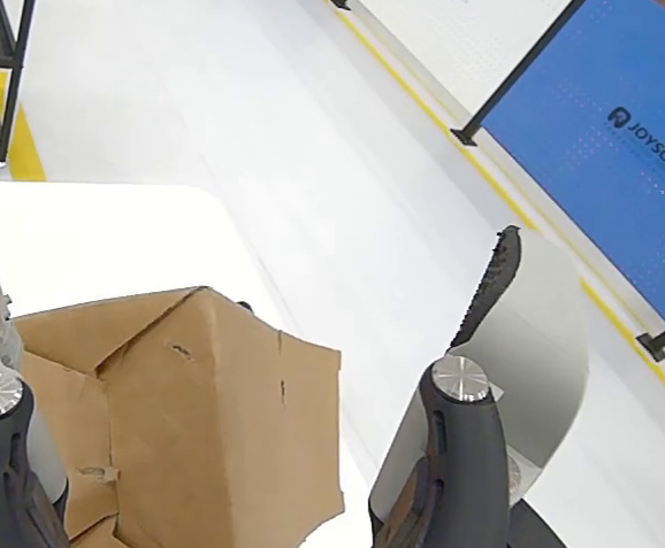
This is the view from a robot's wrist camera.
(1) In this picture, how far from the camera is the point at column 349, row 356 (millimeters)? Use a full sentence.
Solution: Along the camera's viewing axis, the point at column 349, row 356 is 1596 mm out.
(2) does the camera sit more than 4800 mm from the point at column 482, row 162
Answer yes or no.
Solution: No.
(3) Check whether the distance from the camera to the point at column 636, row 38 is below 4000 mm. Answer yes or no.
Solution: Yes.
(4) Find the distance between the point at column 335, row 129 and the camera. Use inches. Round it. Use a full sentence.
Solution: The point at column 335, row 129 lies at roughly 93 in from the camera.
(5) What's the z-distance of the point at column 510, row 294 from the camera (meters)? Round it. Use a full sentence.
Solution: From the lens, the point at column 510, row 294 is about 0.10 m away.
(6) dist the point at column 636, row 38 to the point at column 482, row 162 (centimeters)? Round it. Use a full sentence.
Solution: The point at column 482, row 162 lies at a distance from the point at column 636, row 38 of about 86 cm.
